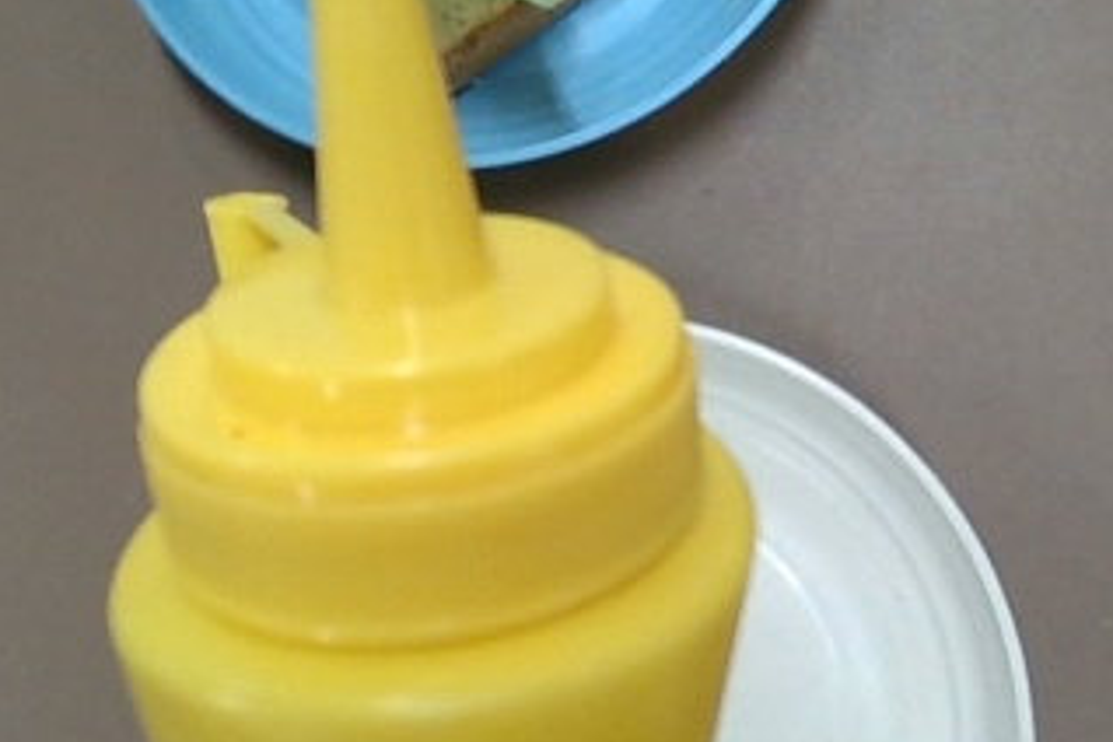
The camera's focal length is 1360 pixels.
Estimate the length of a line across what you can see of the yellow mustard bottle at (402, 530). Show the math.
Physical size ≈ 3.6 cm
Endpoints: (153, 496), (743, 577)
Apparent size = √((743 − 153)² + (577 − 496)²) = 596 px
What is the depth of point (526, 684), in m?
0.08
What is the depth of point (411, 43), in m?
0.08
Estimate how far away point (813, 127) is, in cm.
35.5
